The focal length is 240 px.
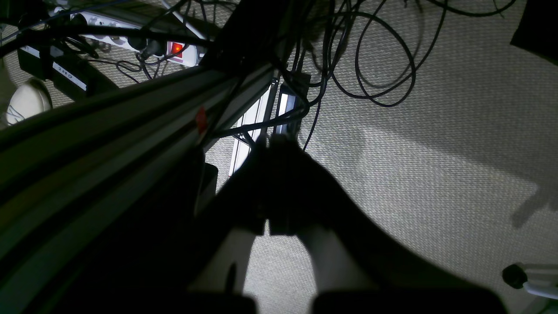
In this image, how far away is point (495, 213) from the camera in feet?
2.127

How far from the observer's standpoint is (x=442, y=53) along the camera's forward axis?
0.497 meters

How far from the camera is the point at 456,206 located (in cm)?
65.9

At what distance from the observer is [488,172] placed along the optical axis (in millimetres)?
597

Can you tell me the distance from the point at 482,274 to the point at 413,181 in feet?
1.465

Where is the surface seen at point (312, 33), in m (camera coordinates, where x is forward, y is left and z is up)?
(0.517, -0.071, 0.269)

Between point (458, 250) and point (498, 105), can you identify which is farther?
point (458, 250)

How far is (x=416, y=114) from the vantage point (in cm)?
56.1

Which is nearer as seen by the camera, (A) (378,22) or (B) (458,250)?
(A) (378,22)

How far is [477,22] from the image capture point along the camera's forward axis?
464 mm

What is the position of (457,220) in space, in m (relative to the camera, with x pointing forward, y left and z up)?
(0.679, -0.508, -0.179)

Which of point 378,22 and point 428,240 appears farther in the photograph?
point 428,240

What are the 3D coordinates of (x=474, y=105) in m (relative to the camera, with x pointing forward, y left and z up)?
(0.532, -0.436, 0.116)

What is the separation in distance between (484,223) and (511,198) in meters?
0.097

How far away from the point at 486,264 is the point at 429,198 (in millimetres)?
330

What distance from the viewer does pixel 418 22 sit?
0.480 m

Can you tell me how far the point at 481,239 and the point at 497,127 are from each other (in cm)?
35.8

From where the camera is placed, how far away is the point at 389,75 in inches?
21.09

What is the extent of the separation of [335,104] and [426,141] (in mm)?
243

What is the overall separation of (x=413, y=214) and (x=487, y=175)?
0.204m

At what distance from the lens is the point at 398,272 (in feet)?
0.161
